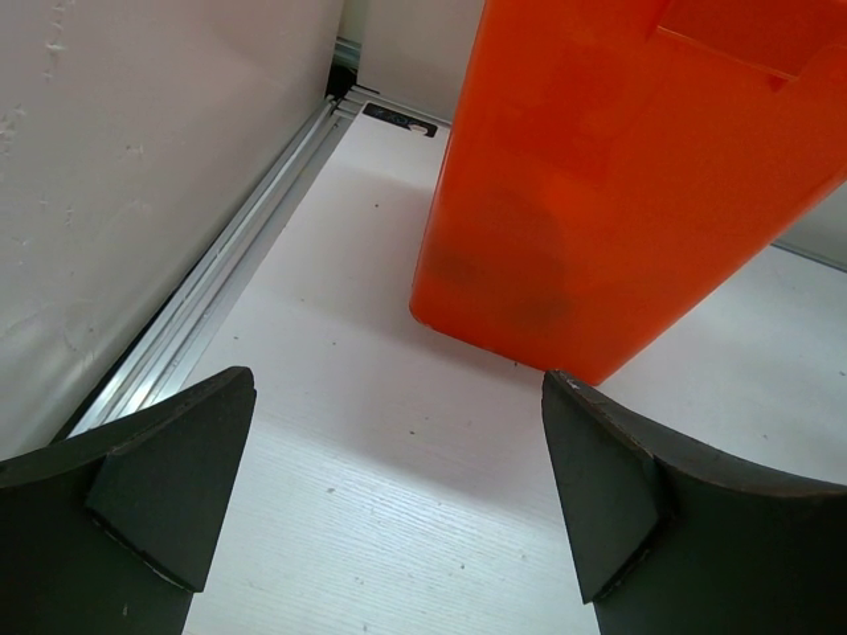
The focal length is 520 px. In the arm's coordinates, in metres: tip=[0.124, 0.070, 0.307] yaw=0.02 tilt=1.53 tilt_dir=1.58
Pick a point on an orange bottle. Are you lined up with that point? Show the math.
Orange bottle: pixel (639, 142)
Going straight down, the gripper lands at: (311, 581)
Error right in the image ≈ 0.155 m
Error up in the image ≈ 0.211 m
Image right, in the arm's axes = (cos(yaw), sin(yaw)) = (cos(0.02), sin(0.02)) = (1.000, 0.020)
Image up, in the arm's axes = (-sin(yaw), cos(yaw)) = (-0.020, 1.000)
Move = error right × image right + error up × image up = 0.155 × (1.000, 0.020) + 0.211 × (-0.020, 1.000) = (0.151, 0.214) m
Goal = tip + move = (0.124, 0.070) + (0.151, 0.214) = (0.275, 0.284) m
Distance to move = √(0.151² + 0.214²) = 0.262 m
Lined up (within 0.02 m)? 0.262 ≥ 0.02, so no
